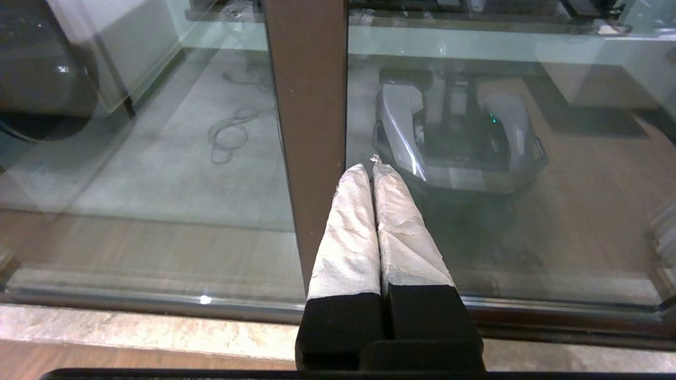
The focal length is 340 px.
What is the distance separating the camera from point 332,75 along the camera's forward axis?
215mm

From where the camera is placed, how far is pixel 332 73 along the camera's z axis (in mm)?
215

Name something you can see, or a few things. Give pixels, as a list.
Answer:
- plain brown stile [309, 132]
- pale stone sill [158, 329]

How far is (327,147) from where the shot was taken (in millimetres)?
262

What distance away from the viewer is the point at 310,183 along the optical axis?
1.003 feet
